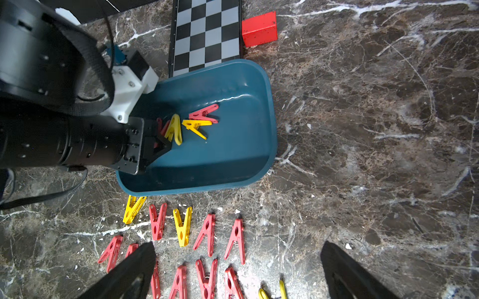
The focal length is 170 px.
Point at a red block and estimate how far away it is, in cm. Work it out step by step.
Pixel: (258, 27)
Endpoints: (242, 34), (276, 25)
Size in the image = √((276 - 242)² + (34 - 25)²) = 35 px
Real size ≈ 5.8 cm
Distance from the camera = focal length × real size / size in the image = 170 × 5.8 / 35 = 28.2 cm
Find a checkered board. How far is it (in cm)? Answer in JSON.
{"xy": [205, 44], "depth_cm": 30.7}
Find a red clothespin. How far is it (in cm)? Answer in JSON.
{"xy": [207, 231], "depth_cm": 25.5}
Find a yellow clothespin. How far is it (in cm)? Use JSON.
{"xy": [182, 226], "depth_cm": 26.8}
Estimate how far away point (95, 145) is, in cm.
17.5
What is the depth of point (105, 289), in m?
0.062
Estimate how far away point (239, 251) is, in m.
0.237
